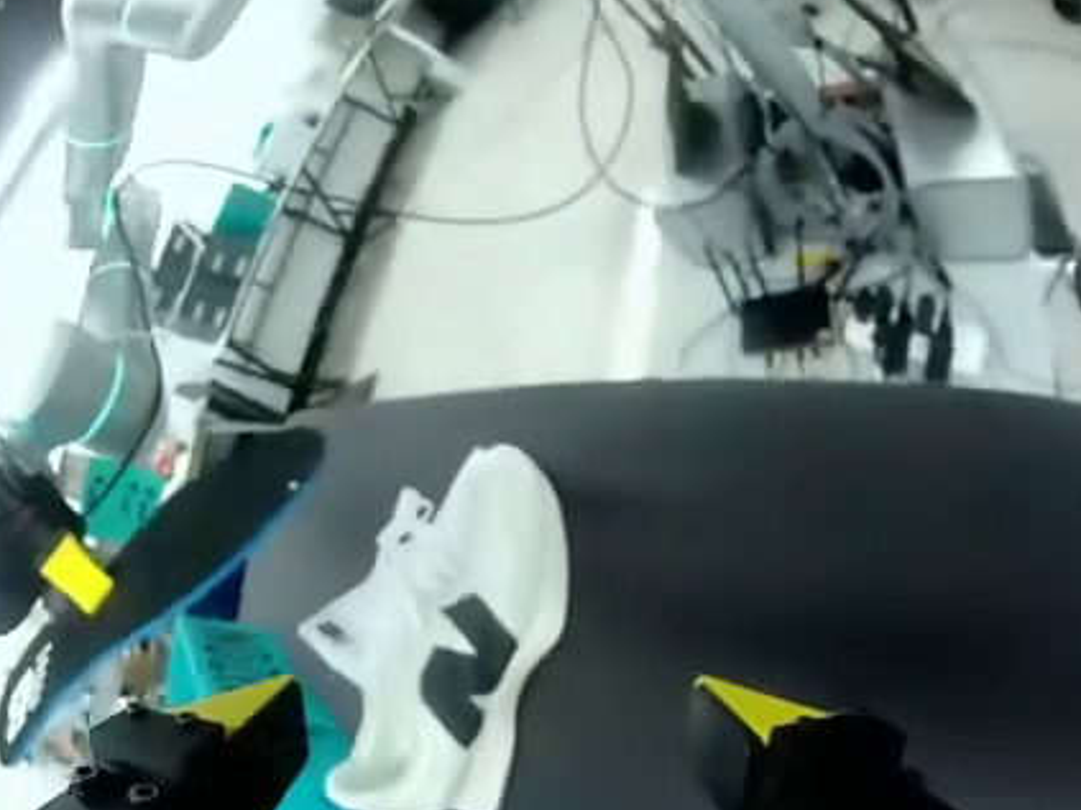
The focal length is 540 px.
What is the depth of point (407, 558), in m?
0.360
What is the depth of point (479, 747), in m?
0.347
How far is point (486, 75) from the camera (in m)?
2.742
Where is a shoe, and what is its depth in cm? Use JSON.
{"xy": [456, 617], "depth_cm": 34.9}
